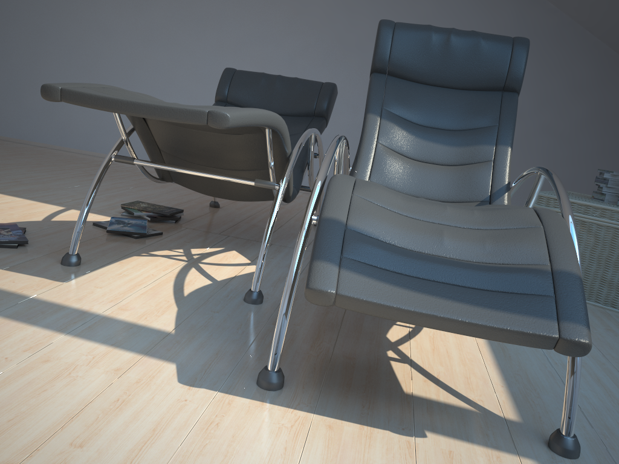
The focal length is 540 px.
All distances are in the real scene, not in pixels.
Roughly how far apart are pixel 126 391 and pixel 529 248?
1074mm

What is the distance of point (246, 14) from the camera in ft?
16.6

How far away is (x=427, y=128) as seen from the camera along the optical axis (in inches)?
98.4

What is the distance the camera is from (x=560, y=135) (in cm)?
479

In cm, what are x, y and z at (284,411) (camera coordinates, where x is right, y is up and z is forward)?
(-6, -44, 132)

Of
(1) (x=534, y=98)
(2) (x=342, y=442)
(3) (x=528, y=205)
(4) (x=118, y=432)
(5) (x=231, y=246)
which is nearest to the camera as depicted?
(4) (x=118, y=432)

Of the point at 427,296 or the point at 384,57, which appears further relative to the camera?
the point at 384,57

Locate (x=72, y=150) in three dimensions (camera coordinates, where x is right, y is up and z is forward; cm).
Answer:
(-247, 85, 558)

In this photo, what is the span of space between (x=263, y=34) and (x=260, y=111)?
139 inches

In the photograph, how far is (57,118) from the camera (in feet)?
18.2

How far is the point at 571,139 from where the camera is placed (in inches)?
188

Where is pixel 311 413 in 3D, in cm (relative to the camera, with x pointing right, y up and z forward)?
(0, -45, 133)

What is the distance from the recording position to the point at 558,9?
462 cm

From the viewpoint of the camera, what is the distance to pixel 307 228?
156 cm

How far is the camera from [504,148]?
7.78ft

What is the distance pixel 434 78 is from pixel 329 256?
1.65 metres

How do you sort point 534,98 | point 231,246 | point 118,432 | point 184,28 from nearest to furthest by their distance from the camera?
point 118,432
point 231,246
point 534,98
point 184,28

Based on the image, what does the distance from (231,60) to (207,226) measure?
2559 millimetres

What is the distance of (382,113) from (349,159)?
0.86 ft

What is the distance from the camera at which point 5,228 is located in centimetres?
240

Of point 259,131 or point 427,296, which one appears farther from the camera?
point 259,131

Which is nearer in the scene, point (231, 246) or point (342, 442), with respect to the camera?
point (342, 442)

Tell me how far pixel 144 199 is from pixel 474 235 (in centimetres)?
275
